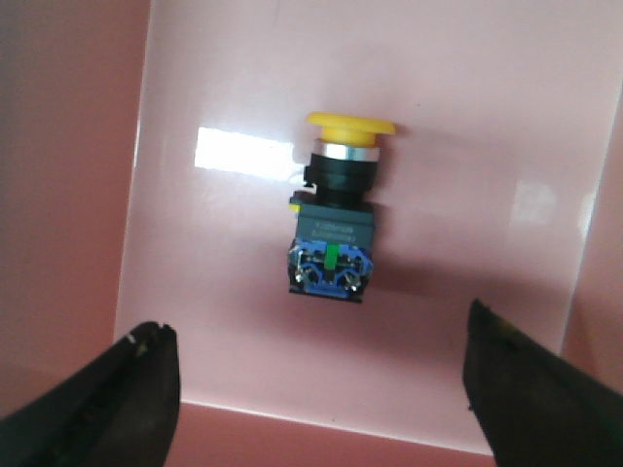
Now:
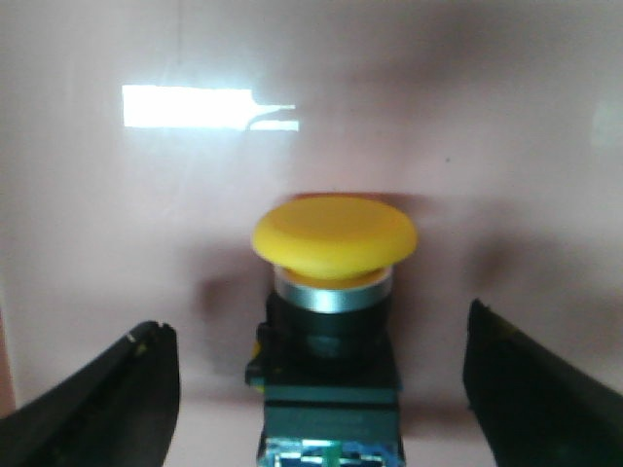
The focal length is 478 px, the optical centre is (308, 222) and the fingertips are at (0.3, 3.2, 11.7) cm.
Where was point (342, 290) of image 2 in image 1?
[351, 147]
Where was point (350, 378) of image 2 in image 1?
[348, 206]
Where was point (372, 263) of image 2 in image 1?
[369, 129]
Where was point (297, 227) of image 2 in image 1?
[330, 110]
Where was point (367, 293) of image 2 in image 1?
[364, 153]
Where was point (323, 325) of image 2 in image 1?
[338, 167]
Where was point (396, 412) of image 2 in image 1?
[372, 228]
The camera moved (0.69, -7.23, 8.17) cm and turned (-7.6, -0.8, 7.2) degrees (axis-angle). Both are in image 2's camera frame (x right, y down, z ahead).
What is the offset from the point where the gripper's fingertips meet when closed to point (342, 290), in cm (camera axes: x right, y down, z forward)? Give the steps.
In image 1: (351, 147)
Lens distortion: small
With the camera's turn undone = (351, 147) rotated by (7.6, 0.8, -7.2) degrees = (345, 75)
Parallax in y = 75 - 290 = -215 px
Pixels from centre = 75 - 222 = -147 px
Depth = (focal length * move down - pixels from centre * move ahead) / parallax = (478 * (-7.23) - (-147) * 8.17) / (-215) = (-3455.94 - (-1200.99)) / (-215) = -2254.95 / (-215) = 10.5 cm
Right of the camera = (x - centre x) * depth / focal length = (342 - 308) * 10.5 / 478 = 0.7 cm
Down from the camera = (y - centre y) * depth / focal length = (290 - 222) * 10.5 / 478 = 1.5 cm
Offset = (right, down, depth) - fingertips = (0.7, 1.5, 10.5) - (0.3, 3.2, 11.7) = (0.4, -1.7, -1.2) cm
If I closed now, would that point be between the fingertips? no
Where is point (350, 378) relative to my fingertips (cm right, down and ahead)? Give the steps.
In image 1: (348, 206)
Lens distortion: small
With the camera's turn undone = (348, 206) rotated by (7.6, 0.8, -7.2) degrees = (349, 137)
Parallax in y = 137 - 378 = -241 px
Pixels from centre = 137 - 222 = -85 px
Depth = (focal length * move down - pixels from centre * move ahead) / parallax = (478 * (-7.23) - (-85) * 8.17) / (-241) = (-3455.94 - (-694.45)) / (-241) = -2761.49 / (-241) = 11.5 cm
Right of the camera = (x - centre x) * depth / focal length = (350 - 308) * 11.5 / 478 = 1.0 cm
Down from the camera = (y - centre y) * depth / focal length = (378 - 222) * 11.5 / 478 = 3.8 cm
Offset = (right, down, depth) - fingertips = (1.0, 3.8, 11.5) - (0.3, 3.2, 11.7) = (0.7, 0.6, -0.2) cm
If I closed now, would that point be between the fingertips? yes
